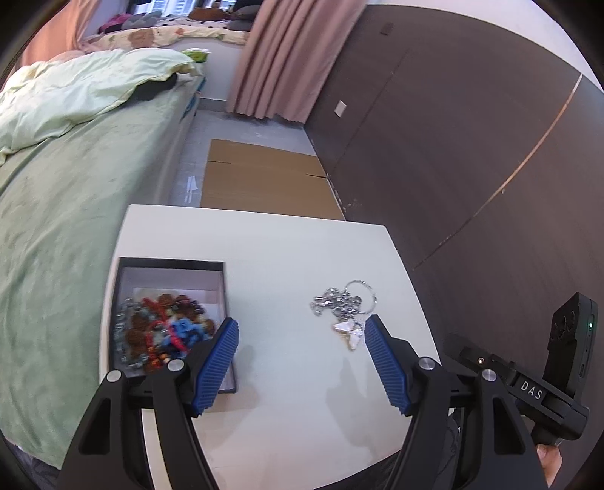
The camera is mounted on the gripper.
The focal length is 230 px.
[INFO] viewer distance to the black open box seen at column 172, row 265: 190mm
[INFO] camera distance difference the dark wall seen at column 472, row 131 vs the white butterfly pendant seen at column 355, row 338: 227mm
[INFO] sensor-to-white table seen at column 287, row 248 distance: 321mm
